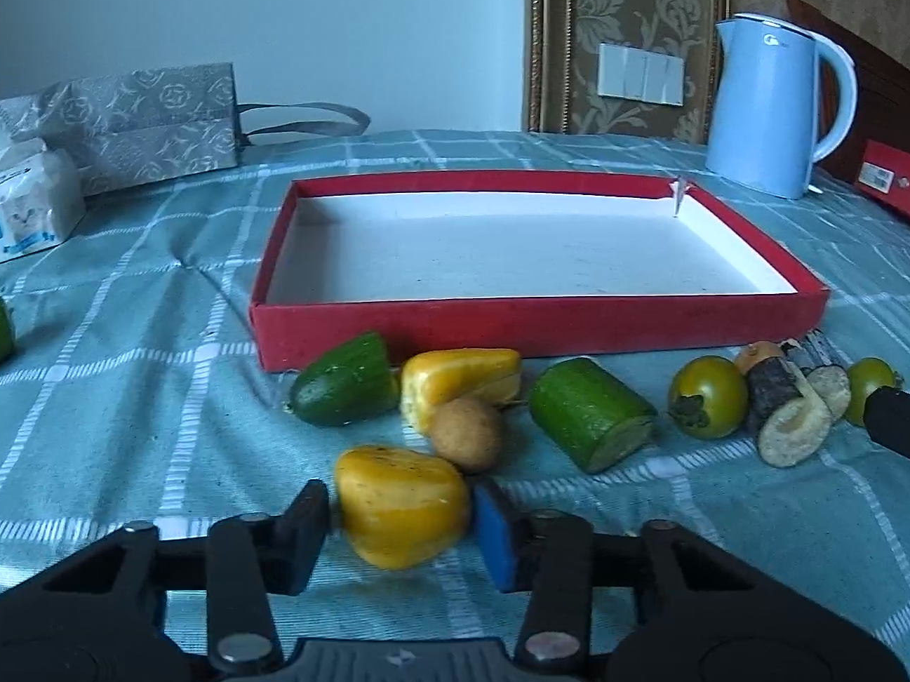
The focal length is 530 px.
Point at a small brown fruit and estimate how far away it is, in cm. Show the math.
Position in the image: (468, 432)
Edges: (433, 410), (500, 452)
Span in the image = √((500 − 433)² + (452 − 410)²) = 79 px
True span ≈ 2.7 cm
Distance = focal length × true span / span in the image = 530 × 2.7 / 79 = 18.1 cm
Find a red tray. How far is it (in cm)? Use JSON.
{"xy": [538, 320], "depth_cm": 21.8}
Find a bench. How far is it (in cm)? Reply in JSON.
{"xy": [54, 461], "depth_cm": 18.1}
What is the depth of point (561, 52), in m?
0.665
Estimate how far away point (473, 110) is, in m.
0.747
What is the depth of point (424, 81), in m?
0.715
